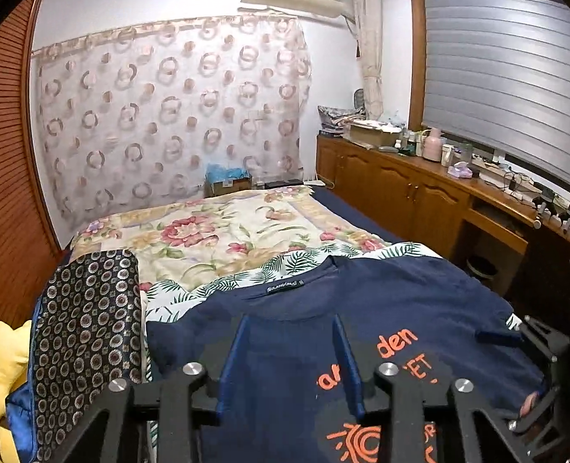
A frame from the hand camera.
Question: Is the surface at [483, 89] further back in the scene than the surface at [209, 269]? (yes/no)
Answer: yes

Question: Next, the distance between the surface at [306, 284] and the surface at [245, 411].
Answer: about 8.3 inches

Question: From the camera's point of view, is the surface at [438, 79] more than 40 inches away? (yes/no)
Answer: yes

